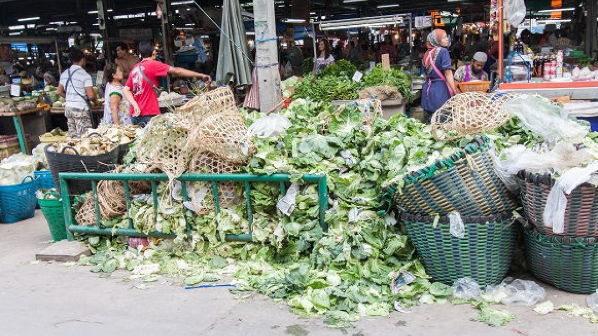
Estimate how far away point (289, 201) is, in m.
4.656
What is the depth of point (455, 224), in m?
4.051
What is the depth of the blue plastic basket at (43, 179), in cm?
785.2
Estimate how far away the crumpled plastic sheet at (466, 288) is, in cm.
413.7
